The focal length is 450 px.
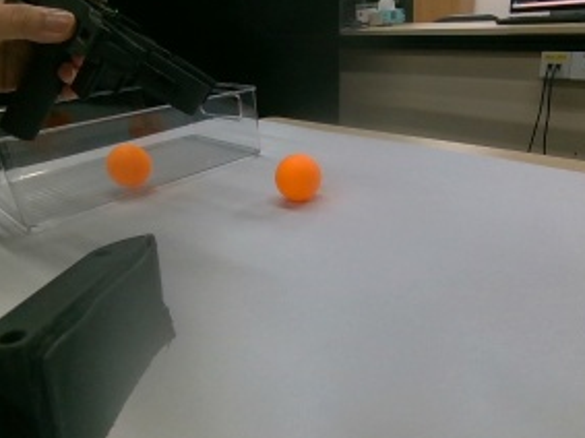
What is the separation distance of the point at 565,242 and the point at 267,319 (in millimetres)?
203

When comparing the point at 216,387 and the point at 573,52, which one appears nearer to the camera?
the point at 216,387

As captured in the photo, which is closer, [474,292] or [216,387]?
[216,387]

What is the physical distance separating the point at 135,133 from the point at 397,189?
9.50 inches

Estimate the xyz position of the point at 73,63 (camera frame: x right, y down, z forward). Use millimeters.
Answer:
(-147, -106, 318)

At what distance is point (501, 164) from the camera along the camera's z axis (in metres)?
0.430

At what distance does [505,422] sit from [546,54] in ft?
4.856

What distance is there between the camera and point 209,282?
0.287 m

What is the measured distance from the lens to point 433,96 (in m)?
1.681

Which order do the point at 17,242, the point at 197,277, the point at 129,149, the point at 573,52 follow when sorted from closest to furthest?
1. the point at 197,277
2. the point at 17,242
3. the point at 129,149
4. the point at 573,52

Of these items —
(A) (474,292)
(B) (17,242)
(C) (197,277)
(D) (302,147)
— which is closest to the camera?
(A) (474,292)

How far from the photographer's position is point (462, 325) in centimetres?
22.3

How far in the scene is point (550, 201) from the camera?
0.345 meters

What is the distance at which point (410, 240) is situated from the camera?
31.0 cm

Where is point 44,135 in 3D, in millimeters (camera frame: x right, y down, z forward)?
(-192, -65, 368)

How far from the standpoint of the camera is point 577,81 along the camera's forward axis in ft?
4.314

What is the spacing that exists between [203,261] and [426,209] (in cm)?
17.6

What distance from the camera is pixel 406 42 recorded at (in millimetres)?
1690

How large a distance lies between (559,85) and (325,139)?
117.2 centimetres

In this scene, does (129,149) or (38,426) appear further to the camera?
(129,149)

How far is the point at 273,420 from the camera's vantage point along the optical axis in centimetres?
18.4

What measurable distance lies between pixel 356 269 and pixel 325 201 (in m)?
0.118

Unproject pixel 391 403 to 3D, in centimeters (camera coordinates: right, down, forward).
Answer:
(4.2, 7.7, 18.4)
